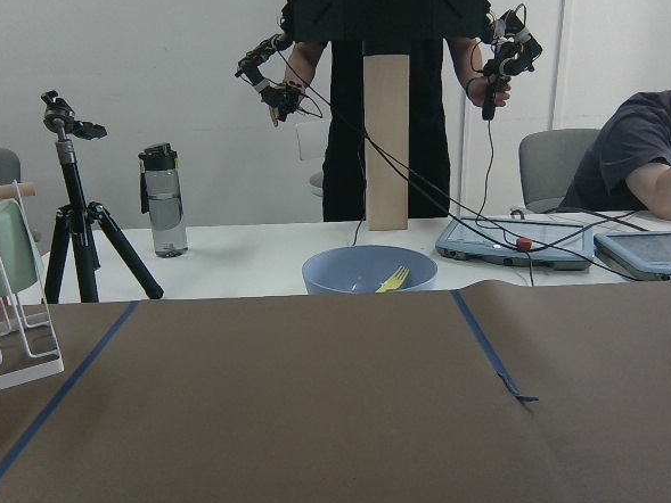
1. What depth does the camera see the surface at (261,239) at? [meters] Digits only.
1.21
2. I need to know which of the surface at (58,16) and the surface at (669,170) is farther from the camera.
surface at (58,16)
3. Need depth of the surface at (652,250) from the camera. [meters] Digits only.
0.98
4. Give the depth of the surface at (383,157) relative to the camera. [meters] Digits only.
1.19
